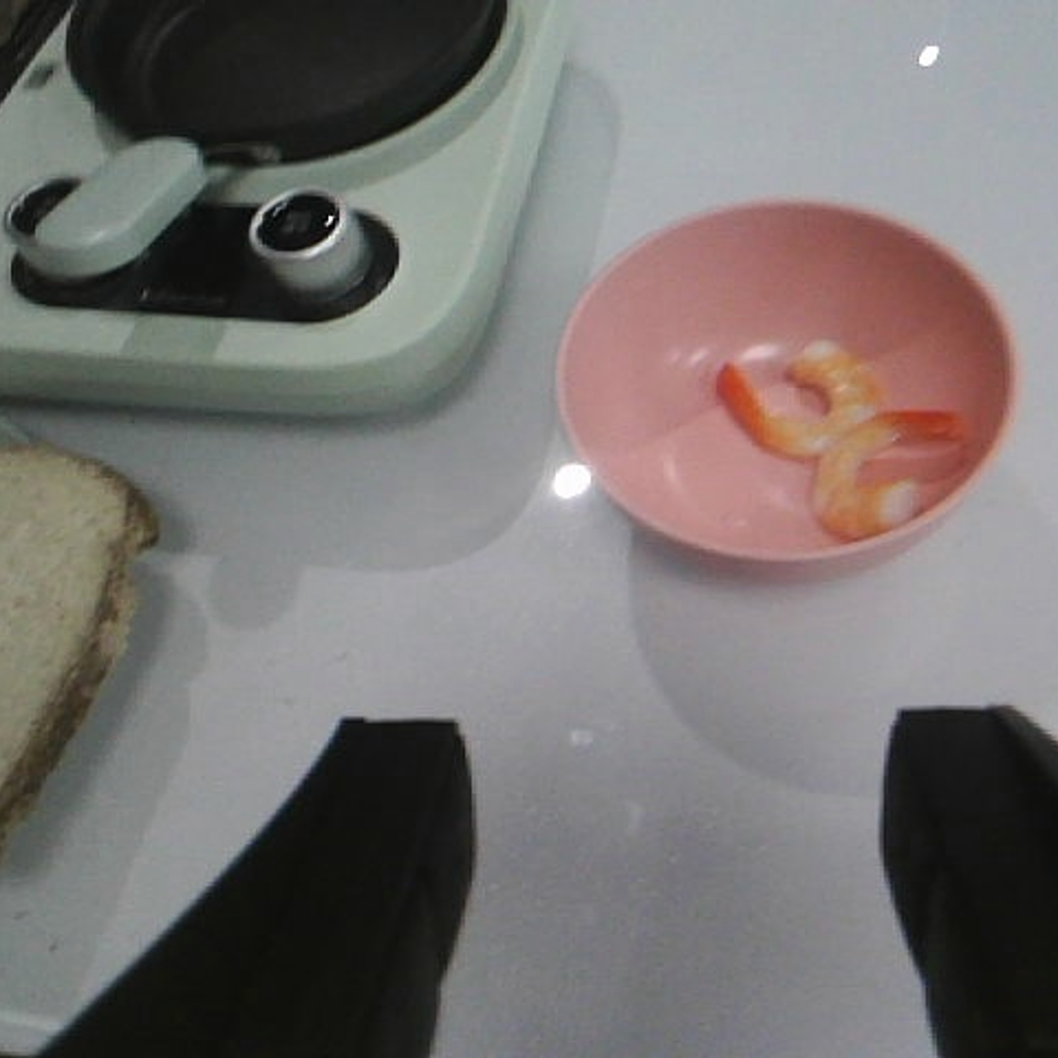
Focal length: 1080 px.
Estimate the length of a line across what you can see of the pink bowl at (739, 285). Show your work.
Actual size ≈ 12.6 cm
Opposite edges: (558, 381), (1015, 381)
Size in the image = 1015 - 558 = 457 px
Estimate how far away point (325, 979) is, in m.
0.073
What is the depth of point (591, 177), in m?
0.436
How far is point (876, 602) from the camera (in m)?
0.328
